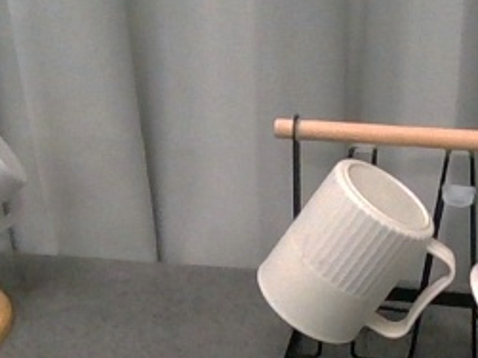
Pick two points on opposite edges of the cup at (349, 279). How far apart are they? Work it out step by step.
Actual size ≈ 11.3 cm
Edge pixels: (308, 334), (414, 194)
Size in the image = √((414 - 308)² + (334 - 194)²) = 176 px
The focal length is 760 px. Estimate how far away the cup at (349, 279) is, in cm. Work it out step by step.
Depth = focal length × actual size / size in the image = 760 × 11.3 / 176 = 48.8 cm
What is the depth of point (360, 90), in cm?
62.1
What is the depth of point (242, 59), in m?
0.583
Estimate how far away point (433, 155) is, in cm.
53.6
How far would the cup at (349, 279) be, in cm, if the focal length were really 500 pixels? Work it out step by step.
Depth = focal length × actual size / size in the image = 500 × 11.3 / 176 = 32.1 cm
